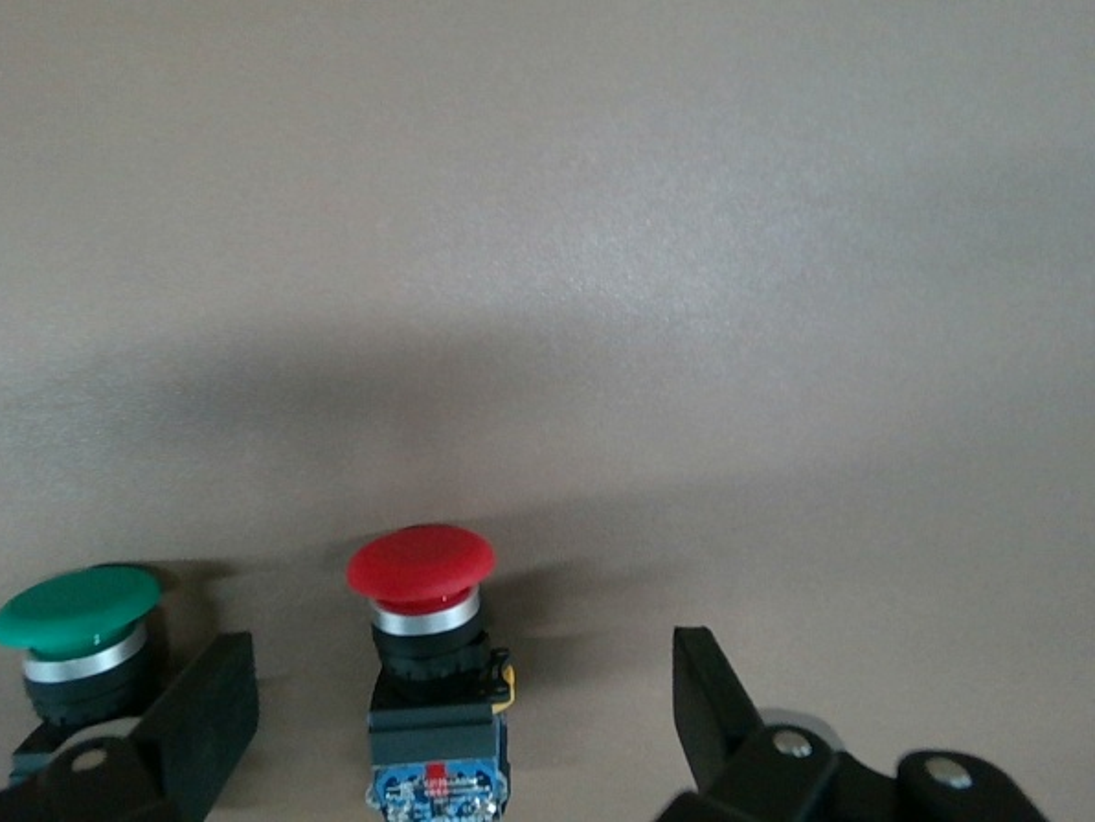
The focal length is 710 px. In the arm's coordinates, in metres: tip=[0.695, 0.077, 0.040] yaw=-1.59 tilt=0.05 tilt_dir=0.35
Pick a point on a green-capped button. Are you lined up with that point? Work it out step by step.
Green-capped button: pixel (79, 611)
Spot straight below the gripper: (470, 612)
Gap right in the picture ≈ -0.102 m
Gap up in the picture ≈ 0.000 m
Picture right, in the arm's axes = (cos(yaw), sin(yaw)) = (cos(-1.59), sin(-1.59)) = (-0.019, -1.000)
Picture up, in the arm's axes = (-sin(yaw), cos(yaw)) = (1.000, -0.019)
Move = gap right × picture right + gap up × picture up = -0.102 × (-0.019, -1.000) + 0.000 × (1.000, -0.019) = (0.002, 0.102) m
New position = tip + move = (0.695, 0.077) + (0.002, 0.102) = (0.697, 0.179) m
Distance to move = √(0.002² + 0.102²) = 0.102 m
Lined up (within 0.02 m)? 0.102 ≥ 0.02, so no
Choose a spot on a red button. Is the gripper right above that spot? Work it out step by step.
Red button: pixel (419, 569)
Spot straight below the gripper: (470, 612)
Gap right in the picture ≈ -0.012 m
Gap up in the picture ≈ 0.012 m
Picture right, in the arm's axes = (cos(yaw), sin(yaw)) = (cos(-1.59), sin(-1.59)) = (-0.019, -1.000)
Picture up, in the arm's axes = (-sin(yaw), cos(yaw)) = (1.000, -0.019)
Move = gap right × picture right + gap up × picture up = -0.012 × (-0.019, -1.000) + 0.012 × (1.000, -0.019) = (0.012, 0.012) m
New position = tip + move = (0.695, 0.077) + (0.012, 0.012) = (0.707, 0.089) m
Distance to move = √(0.012² + 0.012²) = 0.017 m
Lined up (within 0.02 m)? 0.017 < 0.02, so yes
